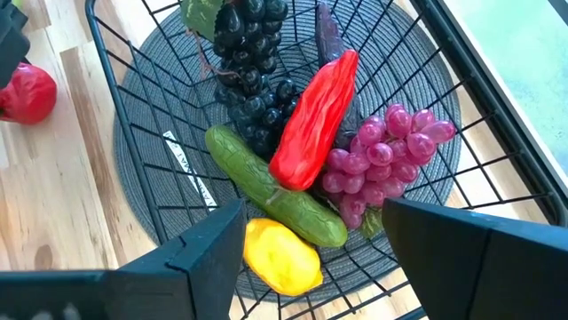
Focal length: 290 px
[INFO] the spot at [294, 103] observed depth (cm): 27
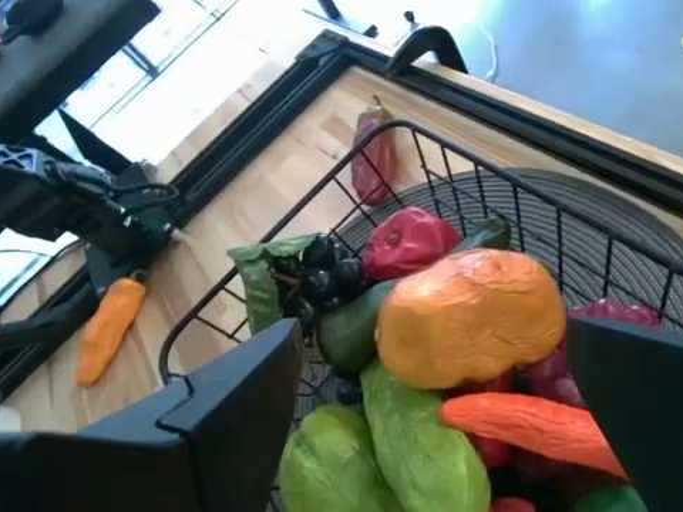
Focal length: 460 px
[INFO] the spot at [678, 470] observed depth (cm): 7
